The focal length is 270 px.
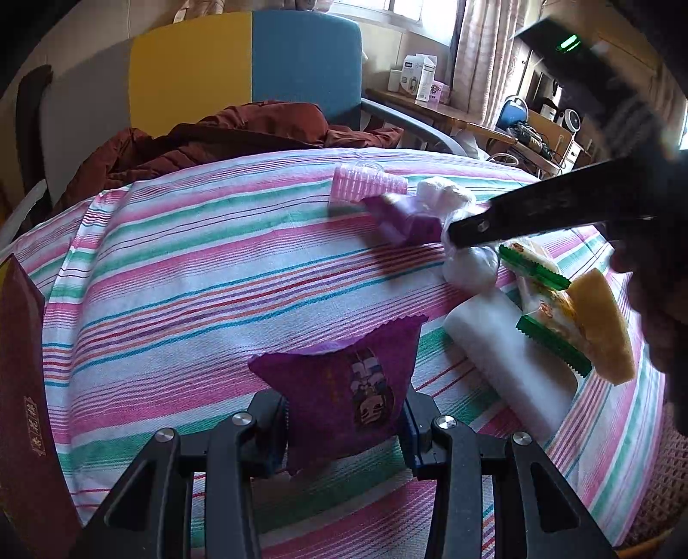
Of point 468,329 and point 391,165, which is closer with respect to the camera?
point 468,329

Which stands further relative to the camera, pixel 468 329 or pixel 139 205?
pixel 139 205

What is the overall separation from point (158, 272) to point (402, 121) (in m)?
0.738

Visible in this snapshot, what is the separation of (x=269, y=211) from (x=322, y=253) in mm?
67

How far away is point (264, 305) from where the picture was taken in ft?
0.478

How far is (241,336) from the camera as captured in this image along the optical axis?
13.0cm

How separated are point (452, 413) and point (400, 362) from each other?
0.064 m

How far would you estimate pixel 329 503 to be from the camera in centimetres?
8.5

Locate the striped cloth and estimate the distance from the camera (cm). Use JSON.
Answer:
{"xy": [194, 267], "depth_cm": 15.6}

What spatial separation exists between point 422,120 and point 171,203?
883 mm

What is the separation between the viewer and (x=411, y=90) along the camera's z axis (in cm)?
85.5

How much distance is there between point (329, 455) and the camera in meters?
0.088

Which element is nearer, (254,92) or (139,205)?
(139,205)

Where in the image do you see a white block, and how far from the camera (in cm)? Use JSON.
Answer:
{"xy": [508, 357], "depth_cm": 12.2}

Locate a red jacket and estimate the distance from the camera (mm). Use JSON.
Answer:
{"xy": [237, 133], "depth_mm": 321}

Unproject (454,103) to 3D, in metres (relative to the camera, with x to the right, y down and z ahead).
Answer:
(0.608, -1.071, 1.041)

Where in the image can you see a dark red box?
[22, 387]

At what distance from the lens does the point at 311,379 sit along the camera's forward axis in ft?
0.248

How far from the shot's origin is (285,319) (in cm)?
14.2

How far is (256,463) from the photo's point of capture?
0.211 ft

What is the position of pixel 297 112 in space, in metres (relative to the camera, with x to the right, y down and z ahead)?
(-0.076, -0.323, 0.365)

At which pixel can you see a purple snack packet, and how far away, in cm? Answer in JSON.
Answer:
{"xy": [344, 379], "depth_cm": 7.8}
